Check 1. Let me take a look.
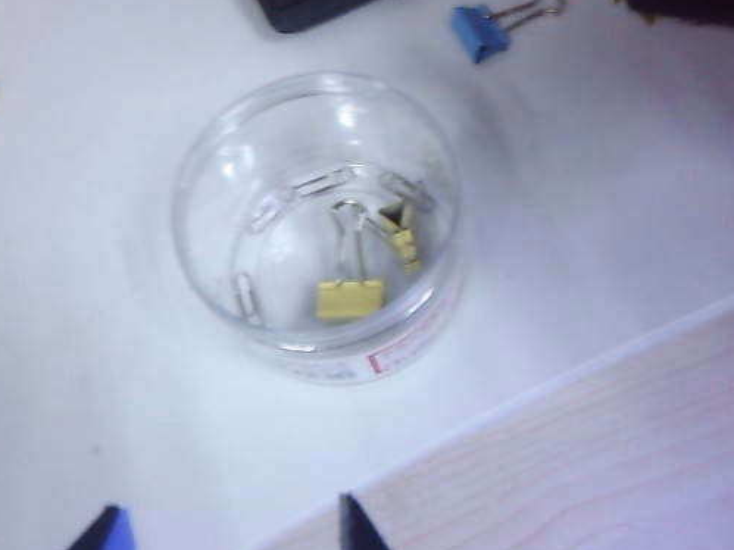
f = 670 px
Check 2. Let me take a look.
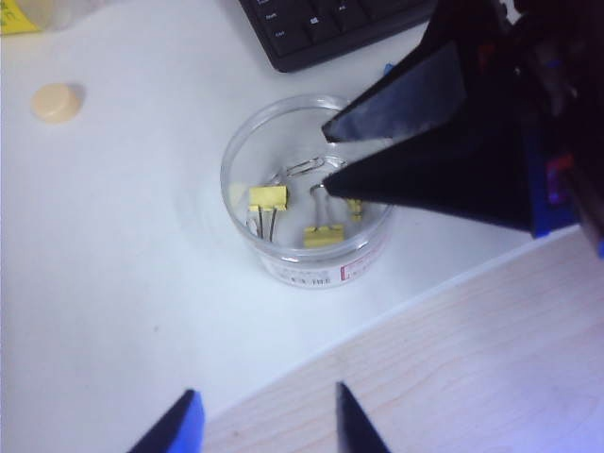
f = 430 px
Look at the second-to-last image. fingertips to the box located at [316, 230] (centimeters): 19.8
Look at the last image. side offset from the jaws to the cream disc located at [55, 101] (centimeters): 19.2 left
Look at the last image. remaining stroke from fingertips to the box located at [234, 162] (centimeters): 16.7
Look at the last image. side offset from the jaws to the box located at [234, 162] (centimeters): 3.6 left
